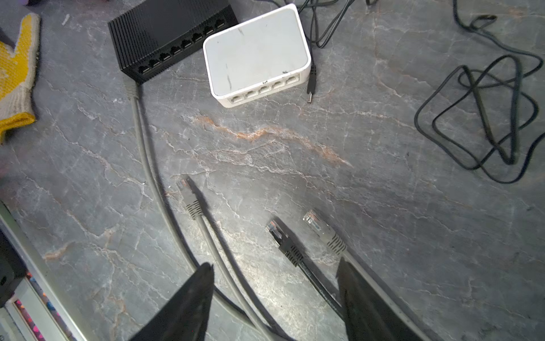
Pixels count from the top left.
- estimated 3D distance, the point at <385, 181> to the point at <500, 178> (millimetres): 91
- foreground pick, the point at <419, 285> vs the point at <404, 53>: point at <419, 285>
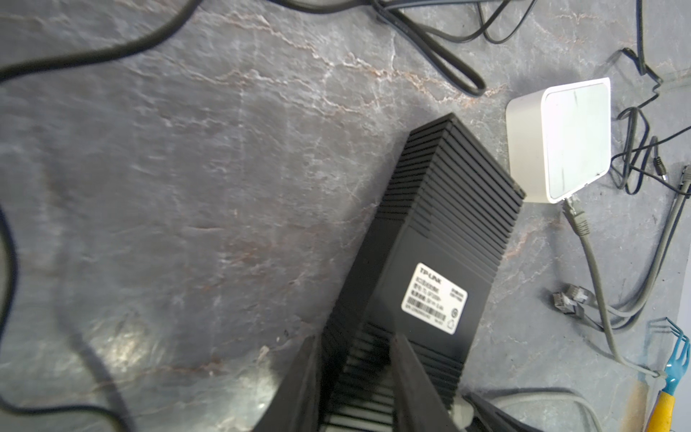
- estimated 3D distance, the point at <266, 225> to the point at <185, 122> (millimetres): 44
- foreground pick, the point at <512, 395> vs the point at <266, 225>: point at <266, 225>
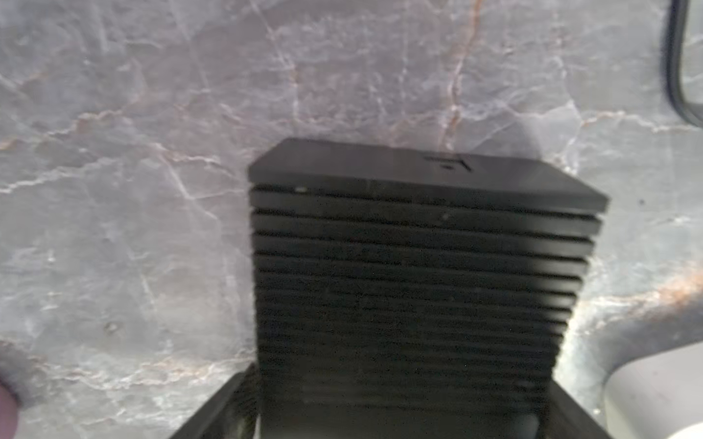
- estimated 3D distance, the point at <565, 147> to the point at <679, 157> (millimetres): 30
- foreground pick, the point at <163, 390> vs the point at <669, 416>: point at <669, 416>
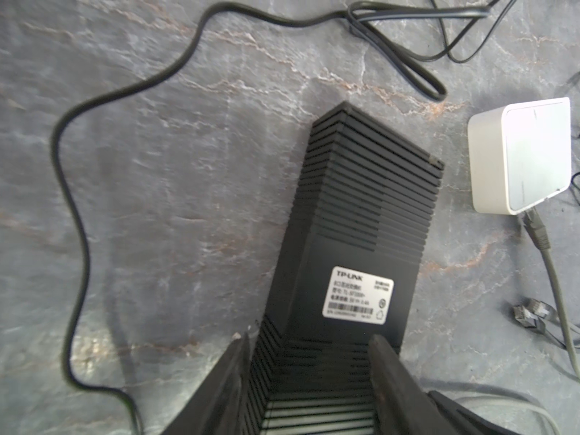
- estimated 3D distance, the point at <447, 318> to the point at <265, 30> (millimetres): 204
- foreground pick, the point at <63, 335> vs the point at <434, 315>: point at <63, 335>
